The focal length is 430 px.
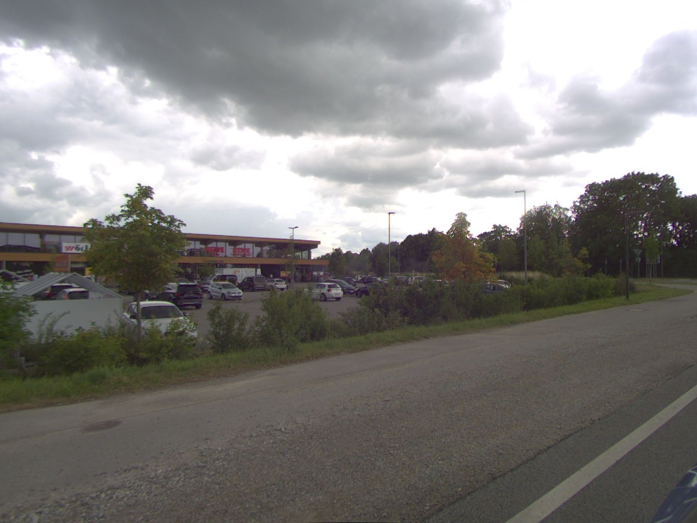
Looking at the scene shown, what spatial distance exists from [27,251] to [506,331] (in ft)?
223

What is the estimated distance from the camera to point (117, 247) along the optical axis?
37.9 ft

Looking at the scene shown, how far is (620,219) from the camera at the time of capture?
216 feet

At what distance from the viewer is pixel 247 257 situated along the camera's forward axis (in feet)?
233

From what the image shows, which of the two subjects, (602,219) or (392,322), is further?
(602,219)

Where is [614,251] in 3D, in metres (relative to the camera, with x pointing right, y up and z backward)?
(41.70, 1.46, -67.07)

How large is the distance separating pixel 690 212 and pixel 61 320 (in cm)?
8372

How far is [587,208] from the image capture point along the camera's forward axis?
245 feet

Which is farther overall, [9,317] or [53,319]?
[53,319]

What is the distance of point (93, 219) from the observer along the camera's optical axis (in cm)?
1119

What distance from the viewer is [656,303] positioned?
18.2m

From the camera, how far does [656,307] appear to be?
645 inches

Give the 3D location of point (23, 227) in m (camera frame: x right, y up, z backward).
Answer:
(-42.32, 4.28, -56.94)

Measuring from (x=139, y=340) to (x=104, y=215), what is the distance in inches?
126

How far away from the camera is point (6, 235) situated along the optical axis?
190 ft

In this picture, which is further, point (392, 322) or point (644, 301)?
point (644, 301)

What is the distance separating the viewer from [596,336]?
9795mm

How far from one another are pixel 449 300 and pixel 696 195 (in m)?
73.4

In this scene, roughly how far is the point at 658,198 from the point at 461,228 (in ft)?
198

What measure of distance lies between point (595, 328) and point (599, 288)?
15.8m

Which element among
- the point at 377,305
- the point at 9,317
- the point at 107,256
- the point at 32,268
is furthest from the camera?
the point at 32,268

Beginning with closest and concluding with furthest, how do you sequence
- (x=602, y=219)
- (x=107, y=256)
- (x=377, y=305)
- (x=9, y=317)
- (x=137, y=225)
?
(x=9, y=317) → (x=107, y=256) → (x=137, y=225) → (x=377, y=305) → (x=602, y=219)

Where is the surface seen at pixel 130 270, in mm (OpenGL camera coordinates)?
(-5901, -240, -11792)
